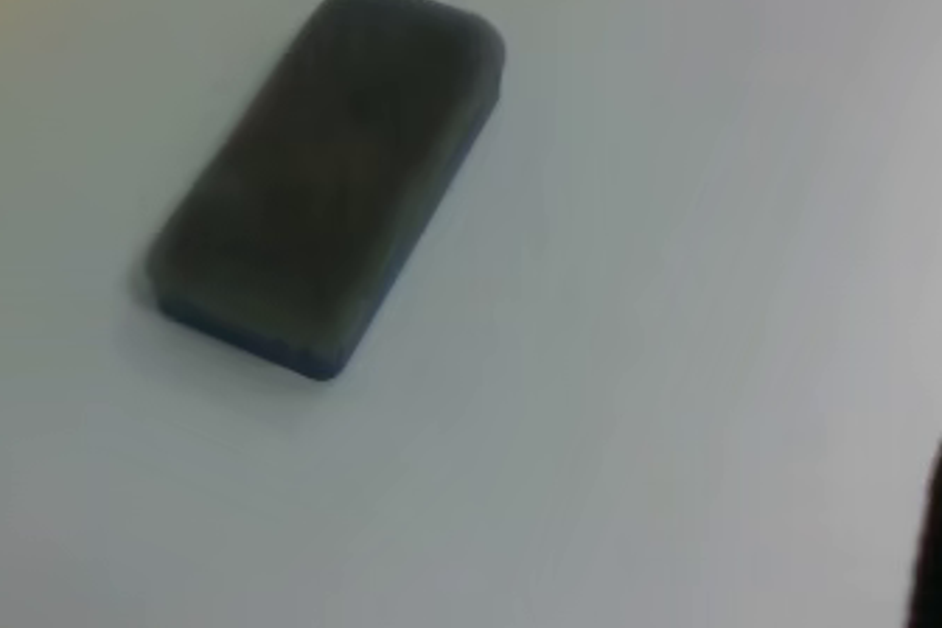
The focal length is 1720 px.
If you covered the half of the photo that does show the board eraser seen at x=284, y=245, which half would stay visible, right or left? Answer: Right.
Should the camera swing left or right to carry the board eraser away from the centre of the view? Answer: Right.
